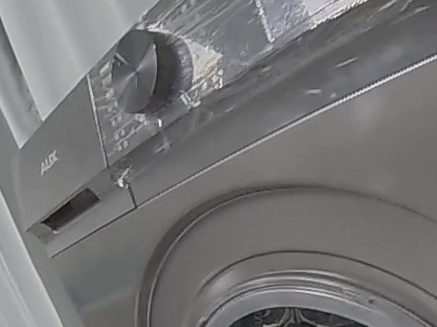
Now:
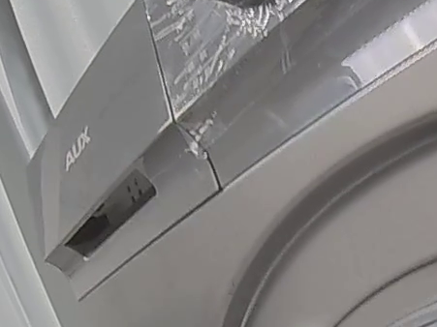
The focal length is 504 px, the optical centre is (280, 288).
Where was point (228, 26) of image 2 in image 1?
[135, 121]
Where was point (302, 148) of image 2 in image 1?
[178, 193]
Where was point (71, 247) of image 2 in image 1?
[45, 224]
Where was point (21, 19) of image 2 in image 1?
out of view
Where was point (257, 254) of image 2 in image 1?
[159, 245]
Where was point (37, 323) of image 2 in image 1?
[7, 258]
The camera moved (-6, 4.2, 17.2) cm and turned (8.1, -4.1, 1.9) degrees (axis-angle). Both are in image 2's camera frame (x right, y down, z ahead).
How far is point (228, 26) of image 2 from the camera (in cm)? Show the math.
In image 1: (135, 121)
Lens distortion: too large to triangulate
Depth ≈ 20.0 cm
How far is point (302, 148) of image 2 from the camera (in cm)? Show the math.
In image 1: (178, 193)
Lens distortion: small
With the camera's turn undone = (178, 193) rotated by (-8.1, 4.1, -1.9) degrees = (215, 269)
Disparity in y = 269 - 148 = 121 px
Pixels from centre = 269 - 288 = -19 px
Depth = (focal length × move down - pixels from centre × move ahead) / disparity = (504 × 4.2 - (-19) × 17.2) / 121 = (2116.8 - (-326.8)) / 121 = 2443.6 / 121 = 20.2 cm
